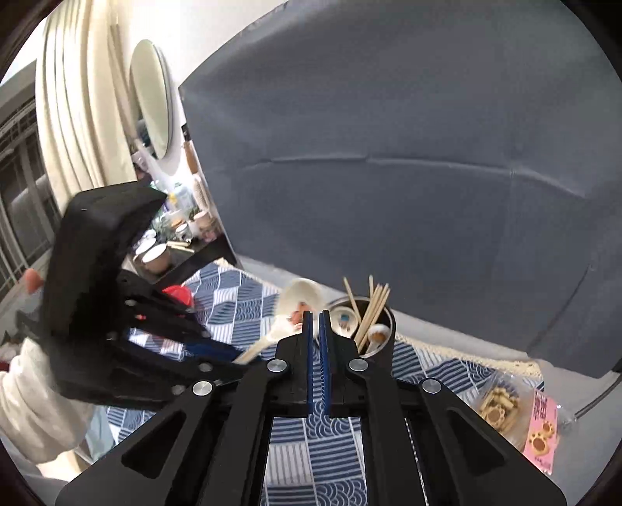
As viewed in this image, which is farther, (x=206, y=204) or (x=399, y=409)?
(x=206, y=204)

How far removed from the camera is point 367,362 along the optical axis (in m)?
0.08

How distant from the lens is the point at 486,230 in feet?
0.84

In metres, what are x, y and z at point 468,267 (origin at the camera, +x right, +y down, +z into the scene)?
(0.240, 0.014, 0.305)

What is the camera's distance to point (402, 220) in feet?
1.14

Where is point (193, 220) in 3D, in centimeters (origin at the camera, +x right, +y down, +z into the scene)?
(-44.5, -14.4, 82.8)

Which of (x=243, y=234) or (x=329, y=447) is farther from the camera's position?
(x=243, y=234)

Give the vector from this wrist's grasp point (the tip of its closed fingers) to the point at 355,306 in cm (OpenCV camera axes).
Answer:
(6.1, 2.9, 19.2)

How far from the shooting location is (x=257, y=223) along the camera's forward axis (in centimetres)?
63.5

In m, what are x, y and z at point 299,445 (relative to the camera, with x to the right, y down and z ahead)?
(-0.017, 0.295, 0.293)

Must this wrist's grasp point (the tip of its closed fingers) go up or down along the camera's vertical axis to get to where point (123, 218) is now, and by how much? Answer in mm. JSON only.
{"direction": "up", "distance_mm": 57}

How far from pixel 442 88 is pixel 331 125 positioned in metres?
0.18

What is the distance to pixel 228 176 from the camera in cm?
60.2

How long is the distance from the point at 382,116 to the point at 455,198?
0.485 ft

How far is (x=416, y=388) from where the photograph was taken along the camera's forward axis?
0.226 feet

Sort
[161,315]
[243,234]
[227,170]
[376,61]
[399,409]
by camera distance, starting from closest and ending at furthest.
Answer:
[399,409] < [161,315] < [376,61] < [227,170] < [243,234]

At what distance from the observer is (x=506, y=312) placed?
0.29m

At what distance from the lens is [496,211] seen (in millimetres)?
235

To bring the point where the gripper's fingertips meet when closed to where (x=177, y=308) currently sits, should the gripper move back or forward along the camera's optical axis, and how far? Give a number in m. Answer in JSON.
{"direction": "forward", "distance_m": 0.052}

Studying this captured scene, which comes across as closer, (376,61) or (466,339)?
(376,61)

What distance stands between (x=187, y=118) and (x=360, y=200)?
61.8cm

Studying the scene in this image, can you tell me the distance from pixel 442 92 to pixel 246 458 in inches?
13.45

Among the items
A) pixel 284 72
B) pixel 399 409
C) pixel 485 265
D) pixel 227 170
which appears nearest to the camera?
pixel 399 409

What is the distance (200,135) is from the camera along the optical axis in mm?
588

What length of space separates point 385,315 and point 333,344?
22.0 cm

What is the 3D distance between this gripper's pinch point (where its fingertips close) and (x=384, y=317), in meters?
0.20

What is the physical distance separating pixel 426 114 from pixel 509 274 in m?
0.25
